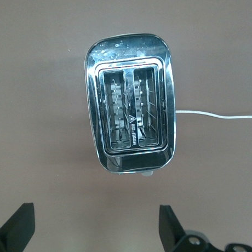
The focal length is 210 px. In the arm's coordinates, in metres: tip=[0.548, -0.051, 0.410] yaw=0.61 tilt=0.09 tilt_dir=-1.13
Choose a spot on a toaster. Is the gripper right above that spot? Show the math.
Toaster: at (129, 118)
Where the gripper would land: (107, 138)
Gap right in the picture ≈ 0.041 m
Gap up in the picture ≈ 0.038 m
Picture right, in the arm's axes = (cos(yaw), sin(yaw)) = (cos(0.61), sin(0.61)) = (0.820, 0.573)
Picture up, in the arm's axes = (-sin(yaw), cos(yaw)) = (-0.573, 0.820)
Move = gap right · picture right + gap up · picture up = 0.041 · (0.820, 0.573) + 0.038 · (-0.573, 0.820) = (0.012, 0.055) m
Target = tip + move = (0.548, -0.051) + (0.012, 0.055) = (0.560, 0.004) m
Length of the move = √(0.012² + 0.055²) = 0.056 m
Lined up (within 0.02 m)? 0.056 ≥ 0.02, so no
